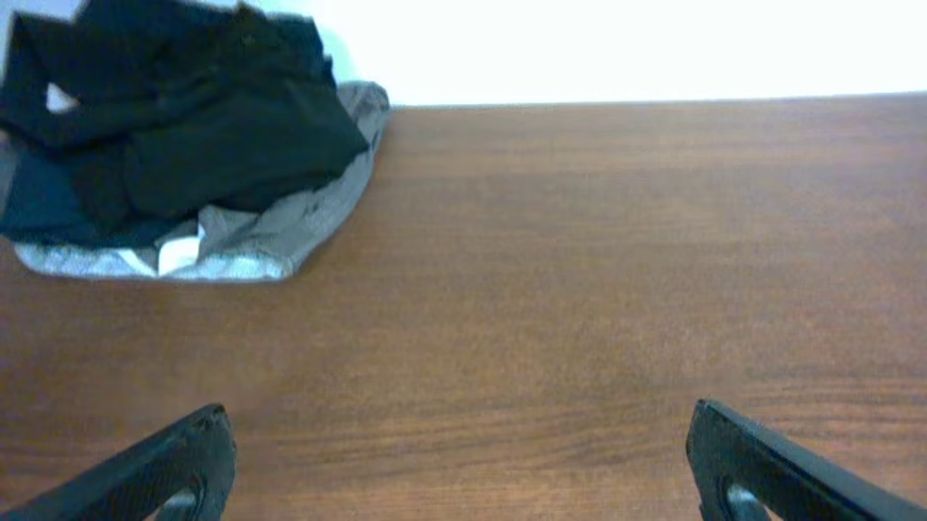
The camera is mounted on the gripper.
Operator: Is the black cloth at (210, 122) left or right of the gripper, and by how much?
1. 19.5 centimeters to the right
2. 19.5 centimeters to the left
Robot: 2
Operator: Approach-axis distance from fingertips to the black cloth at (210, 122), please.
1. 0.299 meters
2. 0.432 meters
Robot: 1
